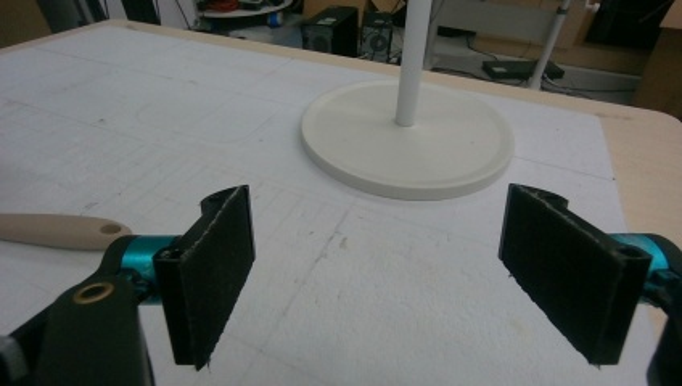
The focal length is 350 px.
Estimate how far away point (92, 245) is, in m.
0.23
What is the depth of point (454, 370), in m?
0.18
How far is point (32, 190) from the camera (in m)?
0.28
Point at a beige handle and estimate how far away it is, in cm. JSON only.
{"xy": [60, 230], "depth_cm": 23.4}
